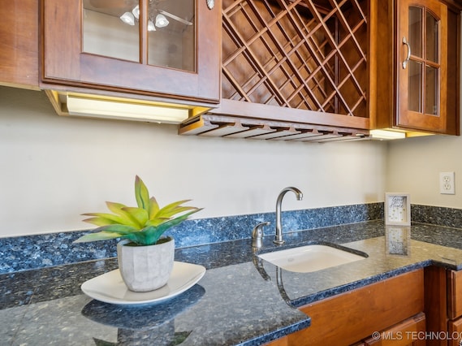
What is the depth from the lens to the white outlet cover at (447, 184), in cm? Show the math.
Edge pixels: (447, 172), (447, 194)
Actual span across the view ~ 12.0 cm
Apparent span = 194 - 172 = 22 px
Focal length ~ 290 px
Distance = focal length * actual span / apparent span = 290 * 12.0 / 22 = 158.2 cm
